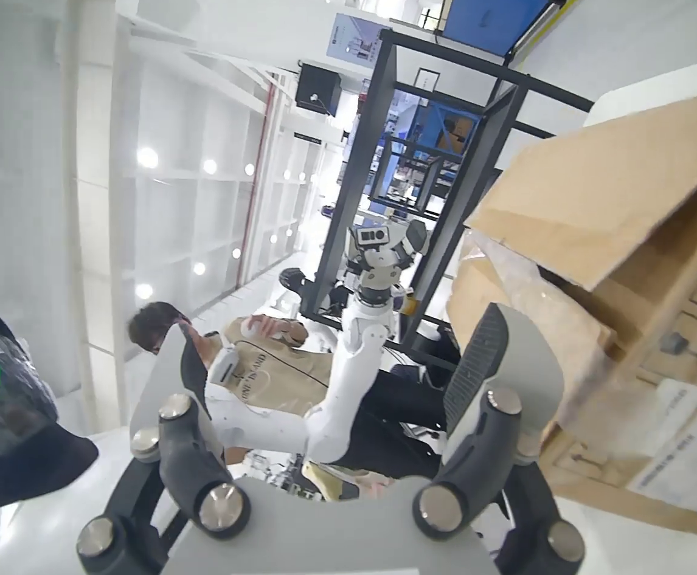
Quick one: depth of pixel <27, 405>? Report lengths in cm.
35.8 centimetres.

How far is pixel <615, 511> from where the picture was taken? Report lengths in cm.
17.0 centimetres.

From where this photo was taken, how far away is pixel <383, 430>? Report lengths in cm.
92.9 centimetres.

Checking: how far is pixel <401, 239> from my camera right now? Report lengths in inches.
19.5 inches.

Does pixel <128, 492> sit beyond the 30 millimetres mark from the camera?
Yep.

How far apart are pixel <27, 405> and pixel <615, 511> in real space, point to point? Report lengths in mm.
631 millimetres.

